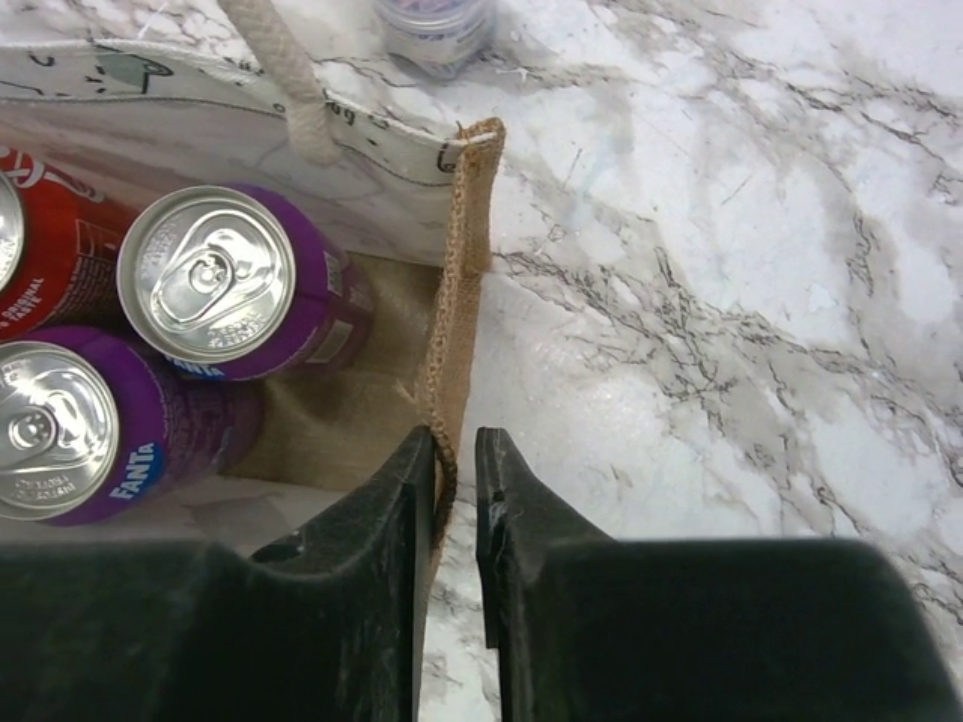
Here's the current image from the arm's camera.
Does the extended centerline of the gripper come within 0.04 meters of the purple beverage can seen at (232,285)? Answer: no
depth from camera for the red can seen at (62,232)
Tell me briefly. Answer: Estimated at 0.186 meters.
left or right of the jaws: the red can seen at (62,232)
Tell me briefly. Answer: Left, judging by the image.
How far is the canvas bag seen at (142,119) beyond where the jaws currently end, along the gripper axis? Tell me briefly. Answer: 0.090 meters from the fingertips.
